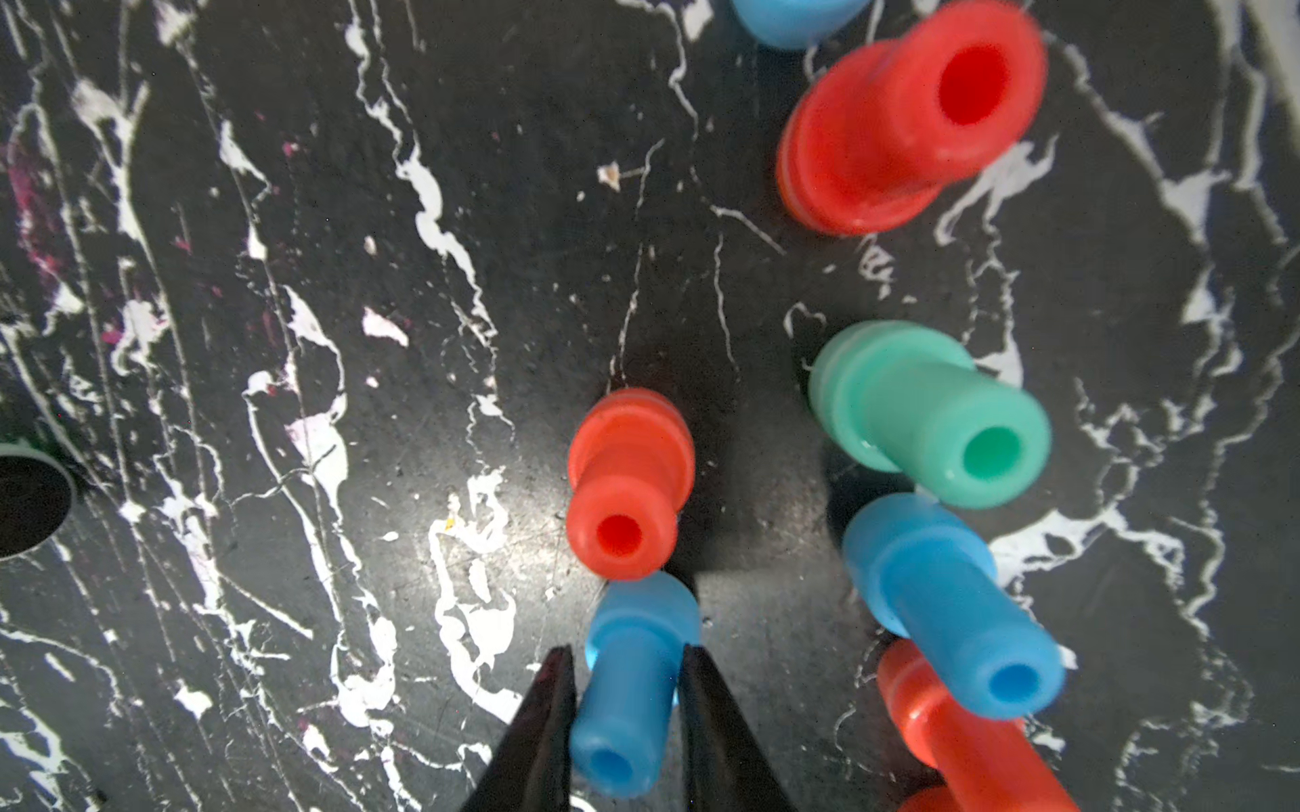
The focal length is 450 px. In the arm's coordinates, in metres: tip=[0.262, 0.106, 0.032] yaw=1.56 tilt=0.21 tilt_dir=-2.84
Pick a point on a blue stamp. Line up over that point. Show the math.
Blue stamp: at (619, 711)
Where the gripper would land: (634, 670)
Gap right in the picture ~ -0.001 m
Gap up in the picture ~ 0.008 m (measured in the arm's xy plane; from this camera angle, the point appears below the landing spot)
Picture right, in the arm's axes = (cos(yaw), sin(yaw)) = (cos(1.56), sin(1.56)) = (0.011, 1.000)
Picture up, in the arm's axes = (-sin(yaw), cos(yaw)) = (-1.000, 0.011)
Move = gap right * picture right + gap up * picture up = -0.001 * (0.011, 1.000) + 0.008 * (-1.000, 0.011) = (-0.008, -0.001) m
Goal = tip + move = (0.262, 0.106) + (-0.008, -0.001) = (0.254, 0.105) m
Distance to move = sqrt((-0.008)**2 + (-0.001)**2) = 0.008 m
Already lined up (within 0.02 m)? 0.008 < 0.02, so yes
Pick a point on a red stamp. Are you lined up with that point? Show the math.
Red stamp: at (626, 484)
Where the gripper would land: (634, 670)
Gap right in the picture ~ 0.000 m
Gap up in the picture ~ 0.045 m
Picture right, in the arm's axes = (cos(yaw), sin(yaw)) = (cos(1.56), sin(1.56)) = (0.011, 1.000)
Picture up, in the arm's axes = (-sin(yaw), cos(yaw)) = (-1.000, 0.011)
Move = gap right * picture right + gap up * picture up = 0.000 * (0.011, 1.000) + 0.045 * (-1.000, 0.011) = (-0.045, 0.000) m
Goal = tip + move = (0.262, 0.106) + (-0.045, 0.000) = (0.217, 0.106) m
Distance to move = sqrt((-0.045)**2 + 0.000**2) = 0.045 m
Lined up (within 0.02 m)? 0.045 >= 0.02, so no
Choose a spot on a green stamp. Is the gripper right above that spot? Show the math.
Green stamp: at (928, 415)
Where the gripper would land: (634, 670)
Gap right in the picture ~ 0.042 m
Gap up in the picture ~ 0.056 m
Picture right, in the arm's axes = (cos(yaw), sin(yaw)) = (cos(1.56), sin(1.56)) = (0.011, 1.000)
Picture up, in the arm's axes = (-sin(yaw), cos(yaw)) = (-1.000, 0.011)
Move = gap right * picture right + gap up * picture up = 0.042 * (0.011, 1.000) + 0.056 * (-1.000, 0.011) = (-0.056, 0.043) m
Goal = tip + move = (0.262, 0.106) + (-0.056, 0.043) = (0.206, 0.149) m
Distance to move = sqrt((-0.056)**2 + 0.043**2) = 0.071 m
Lined up (within 0.02 m)? 0.071 >= 0.02, so no
